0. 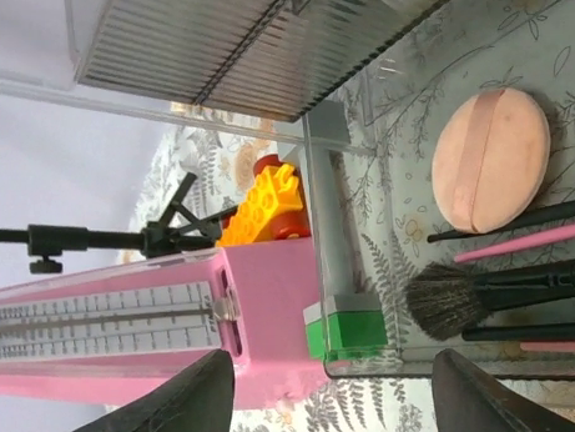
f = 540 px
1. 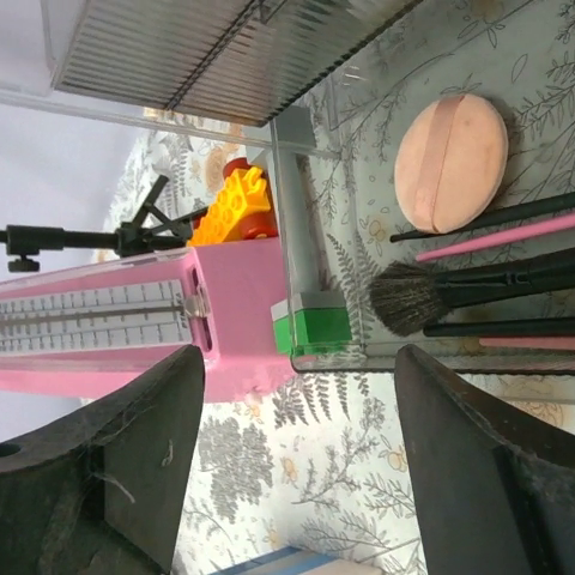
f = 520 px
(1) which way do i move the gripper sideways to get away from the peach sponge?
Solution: left
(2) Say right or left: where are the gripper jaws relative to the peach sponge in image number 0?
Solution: left
